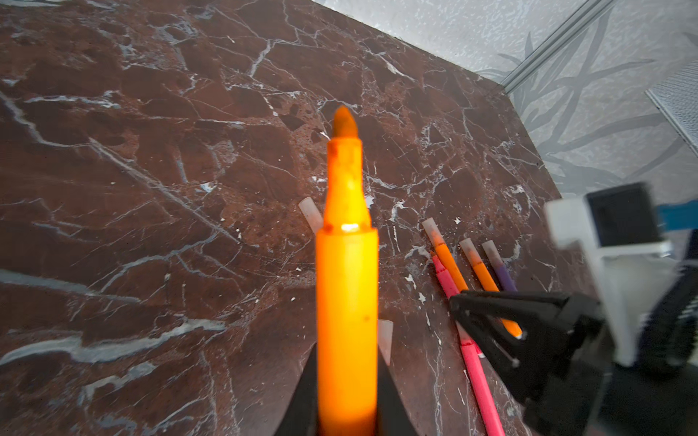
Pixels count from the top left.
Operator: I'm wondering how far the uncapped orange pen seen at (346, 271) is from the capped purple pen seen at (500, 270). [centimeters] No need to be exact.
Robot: 37 cm
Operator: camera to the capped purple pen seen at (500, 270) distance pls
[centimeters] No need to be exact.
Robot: 35 cm
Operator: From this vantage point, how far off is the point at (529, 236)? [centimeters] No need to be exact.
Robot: 45 cm
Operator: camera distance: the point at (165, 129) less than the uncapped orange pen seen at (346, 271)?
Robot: Nope
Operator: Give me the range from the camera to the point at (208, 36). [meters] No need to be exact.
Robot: 0.30 m
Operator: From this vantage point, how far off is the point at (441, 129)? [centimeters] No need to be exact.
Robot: 46 cm
